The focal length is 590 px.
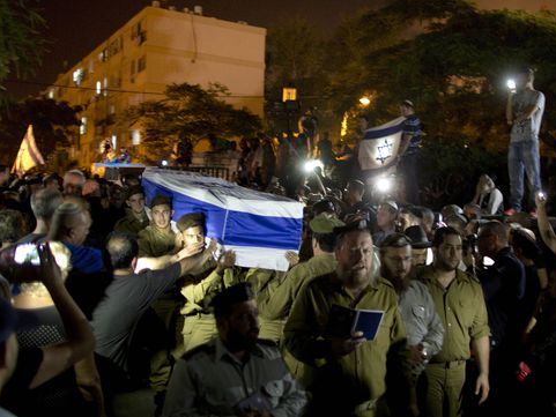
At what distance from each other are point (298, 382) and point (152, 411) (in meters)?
3.08

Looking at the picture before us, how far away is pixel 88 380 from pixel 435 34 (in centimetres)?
2157

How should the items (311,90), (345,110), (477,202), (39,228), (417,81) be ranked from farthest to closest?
(311,90), (345,110), (417,81), (477,202), (39,228)

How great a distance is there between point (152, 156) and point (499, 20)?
86.7 ft

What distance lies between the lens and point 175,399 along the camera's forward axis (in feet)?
9.67

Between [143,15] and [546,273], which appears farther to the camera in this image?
[143,15]

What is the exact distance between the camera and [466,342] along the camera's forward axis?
4.44 metres

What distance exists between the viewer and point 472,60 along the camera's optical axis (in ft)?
70.1

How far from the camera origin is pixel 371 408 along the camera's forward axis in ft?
12.1

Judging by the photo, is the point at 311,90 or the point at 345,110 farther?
the point at 311,90

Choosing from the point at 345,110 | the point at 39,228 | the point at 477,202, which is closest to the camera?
the point at 39,228

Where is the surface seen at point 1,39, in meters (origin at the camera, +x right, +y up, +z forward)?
(-6.15, 3.77, 13.66)

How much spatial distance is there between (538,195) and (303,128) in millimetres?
7756

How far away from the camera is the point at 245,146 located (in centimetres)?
1649

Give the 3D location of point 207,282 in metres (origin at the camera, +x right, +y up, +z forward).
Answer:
(-0.67, -0.70, 5.72)

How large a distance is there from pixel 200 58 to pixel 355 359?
58.1 metres

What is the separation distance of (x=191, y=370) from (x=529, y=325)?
3258 mm

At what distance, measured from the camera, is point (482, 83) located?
75.2 ft

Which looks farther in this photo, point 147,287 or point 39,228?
point 39,228

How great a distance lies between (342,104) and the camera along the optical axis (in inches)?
1158

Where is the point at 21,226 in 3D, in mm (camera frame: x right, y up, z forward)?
(-2212, -159, 5292)

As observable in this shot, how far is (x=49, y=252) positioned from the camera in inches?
114

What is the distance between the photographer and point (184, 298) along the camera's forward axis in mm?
6179
